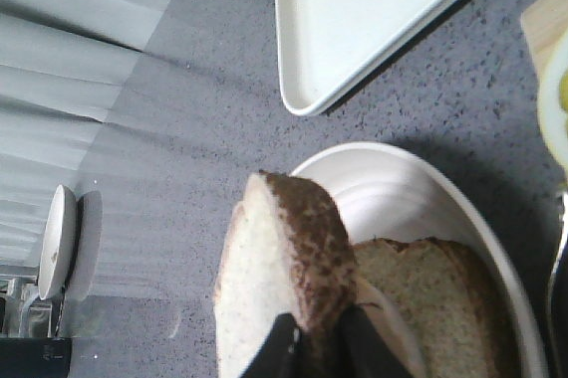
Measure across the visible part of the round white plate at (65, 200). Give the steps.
Real size: about 19.7 cm
Opposite edges: (50, 297), (67, 188)
Size in pixels = sqrt((67 - 50)^2 + (297 - 188)^2) = 110 px
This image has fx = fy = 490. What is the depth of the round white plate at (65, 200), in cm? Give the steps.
Distance = focal length * real size / size in pixels = 490 * 19.7 / 110 = 87.8 cm
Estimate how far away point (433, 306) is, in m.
0.169
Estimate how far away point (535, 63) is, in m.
0.159
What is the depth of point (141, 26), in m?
0.649
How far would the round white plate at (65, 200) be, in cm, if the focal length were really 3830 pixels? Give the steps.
Distance = focal length * real size / size in pixels = 3830 * 19.7 / 110 = 685.9 cm
